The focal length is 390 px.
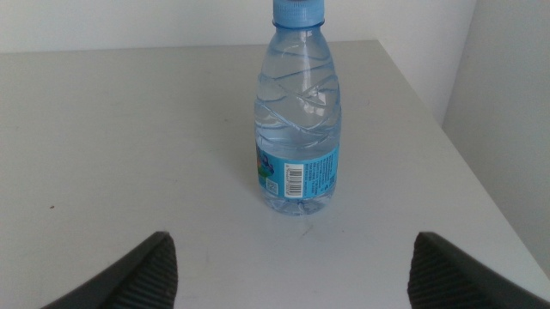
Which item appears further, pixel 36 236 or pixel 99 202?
pixel 99 202

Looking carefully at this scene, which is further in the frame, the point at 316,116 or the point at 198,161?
the point at 198,161

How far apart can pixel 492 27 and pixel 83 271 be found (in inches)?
24.20

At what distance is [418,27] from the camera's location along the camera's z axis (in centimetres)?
63.3

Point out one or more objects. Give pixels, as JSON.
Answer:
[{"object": "water bottle", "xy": [299, 112]}]

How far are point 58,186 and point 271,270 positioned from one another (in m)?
0.211

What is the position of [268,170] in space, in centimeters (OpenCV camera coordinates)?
(-0.5, 1.2, 29.3)

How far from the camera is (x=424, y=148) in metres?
0.400

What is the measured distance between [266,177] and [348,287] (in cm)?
9.9

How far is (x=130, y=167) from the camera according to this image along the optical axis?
370mm

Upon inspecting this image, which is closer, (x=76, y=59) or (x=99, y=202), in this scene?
(x=99, y=202)

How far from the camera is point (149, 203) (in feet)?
1.091

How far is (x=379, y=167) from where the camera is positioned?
1.225 ft

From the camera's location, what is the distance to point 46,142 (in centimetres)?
40.4

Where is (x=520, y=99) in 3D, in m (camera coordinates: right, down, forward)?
(0.332, -0.073, 0.528)

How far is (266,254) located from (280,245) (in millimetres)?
13

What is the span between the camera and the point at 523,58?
20.34 inches

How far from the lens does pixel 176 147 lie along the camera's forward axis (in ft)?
1.304
